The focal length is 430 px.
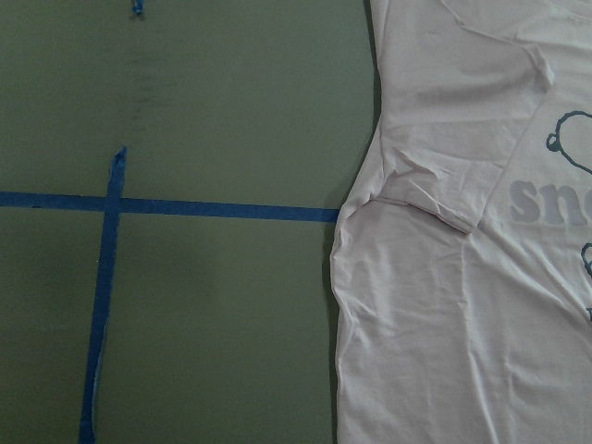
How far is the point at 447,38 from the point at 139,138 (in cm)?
26.9

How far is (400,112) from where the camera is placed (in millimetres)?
344

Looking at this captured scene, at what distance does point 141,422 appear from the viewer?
0.264 meters

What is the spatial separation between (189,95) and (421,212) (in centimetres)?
19.4

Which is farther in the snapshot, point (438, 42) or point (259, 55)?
point (438, 42)

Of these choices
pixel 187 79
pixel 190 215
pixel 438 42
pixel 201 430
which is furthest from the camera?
pixel 438 42

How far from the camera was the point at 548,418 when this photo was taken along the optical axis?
305 millimetres

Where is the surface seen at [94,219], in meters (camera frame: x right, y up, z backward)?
(-0.134, 0.003, -0.287)

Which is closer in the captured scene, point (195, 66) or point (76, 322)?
point (76, 322)

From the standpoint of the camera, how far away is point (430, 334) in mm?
304

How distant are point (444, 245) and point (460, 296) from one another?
0.039m

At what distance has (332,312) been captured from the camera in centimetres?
29.9

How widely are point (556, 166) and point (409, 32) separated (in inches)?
6.52

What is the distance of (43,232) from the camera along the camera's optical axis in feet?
0.917

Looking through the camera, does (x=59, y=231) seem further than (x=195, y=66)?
No

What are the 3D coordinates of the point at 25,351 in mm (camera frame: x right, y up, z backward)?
(-166, -78, -262)

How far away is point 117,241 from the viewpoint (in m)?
0.286

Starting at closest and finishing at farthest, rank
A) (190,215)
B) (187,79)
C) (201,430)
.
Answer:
(201,430) → (190,215) → (187,79)

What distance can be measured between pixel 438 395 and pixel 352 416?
6.3 cm

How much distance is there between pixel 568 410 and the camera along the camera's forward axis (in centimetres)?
30.9

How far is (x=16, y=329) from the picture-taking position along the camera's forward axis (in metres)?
0.264

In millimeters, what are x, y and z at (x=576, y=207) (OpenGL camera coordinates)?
(229, 14, -350)

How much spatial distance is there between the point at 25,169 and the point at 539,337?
0.382 meters
